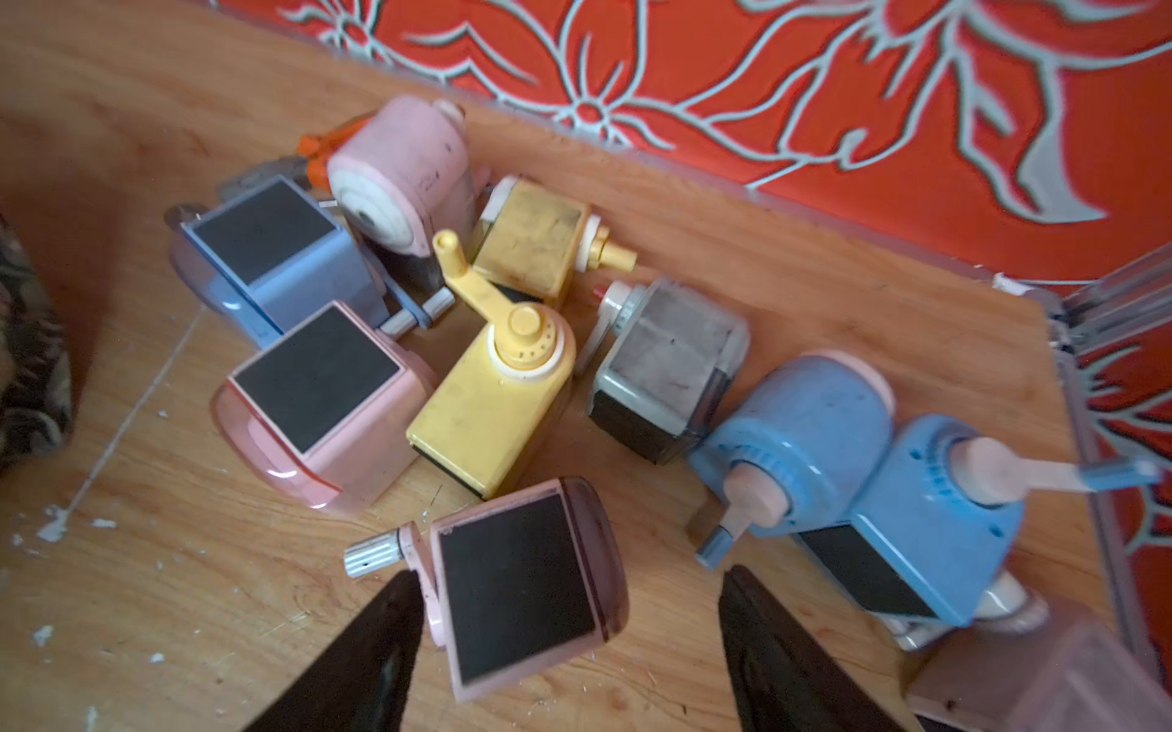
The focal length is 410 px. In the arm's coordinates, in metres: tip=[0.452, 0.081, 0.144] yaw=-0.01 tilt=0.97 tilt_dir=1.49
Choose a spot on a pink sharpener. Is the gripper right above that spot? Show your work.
Pink sharpener: at (520, 582)
Where the gripper would land: (562, 594)
Offset right in the picture ≈ -0.014 m
Offset up in the picture ≈ 0.003 m
Picture right, in the arm's axes = (cos(yaw), sin(yaw)) = (cos(-0.01), sin(-0.01)) = (1.000, -0.010)
Picture up, in the arm's axes = (-sin(yaw), cos(yaw)) = (0.010, 1.000)
Move = offset right * picture right + offset up * picture up = -0.014 * (1.000, -0.010) + 0.003 * (0.010, 1.000) = (-0.014, 0.003) m
Target = tip + move = (0.452, 0.081) + (-0.014, 0.003) = (0.438, 0.084) m
Distance to move = sqrt((-0.014)^2 + 0.003^2) = 0.014 m
Lined up (within 0.02 m)? 0.014 < 0.02, so yes
